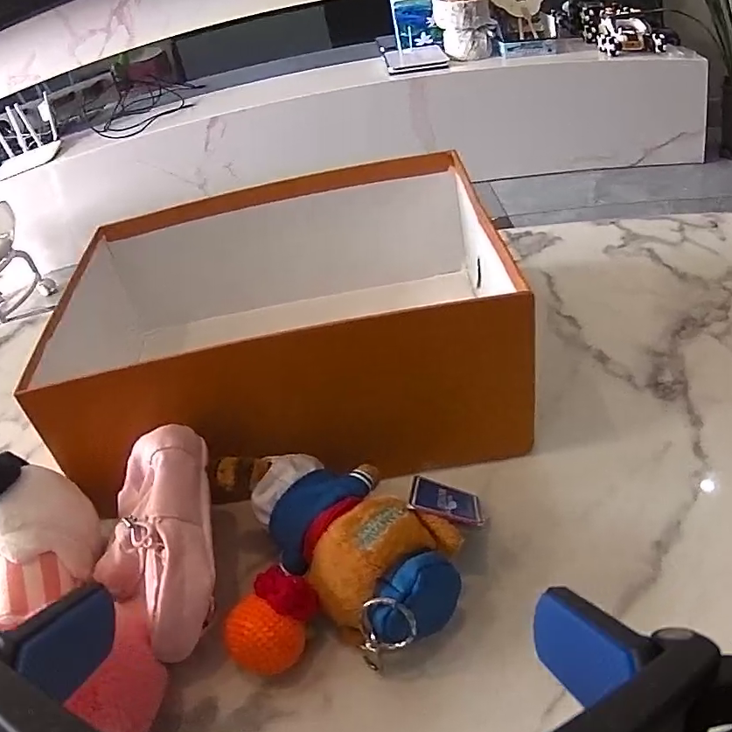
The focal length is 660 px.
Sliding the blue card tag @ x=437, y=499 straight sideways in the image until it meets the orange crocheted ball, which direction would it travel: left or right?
Left.
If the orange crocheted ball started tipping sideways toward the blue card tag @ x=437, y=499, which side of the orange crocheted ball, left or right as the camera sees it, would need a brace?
Right.
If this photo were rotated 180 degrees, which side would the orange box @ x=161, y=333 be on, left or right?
Right.
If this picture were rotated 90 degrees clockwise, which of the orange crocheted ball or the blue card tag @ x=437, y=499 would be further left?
The orange crocheted ball.
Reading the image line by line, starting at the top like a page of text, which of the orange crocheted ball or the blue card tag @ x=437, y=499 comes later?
The orange crocheted ball.
